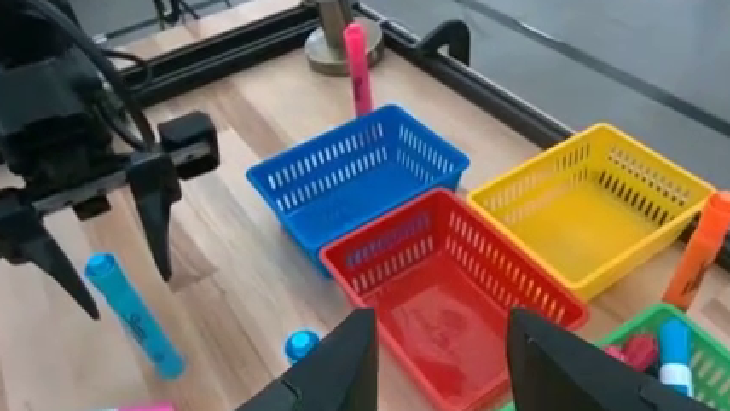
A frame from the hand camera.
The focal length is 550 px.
From the lens, the bins @ x=437, y=290 is about 42.7 centimetres away.
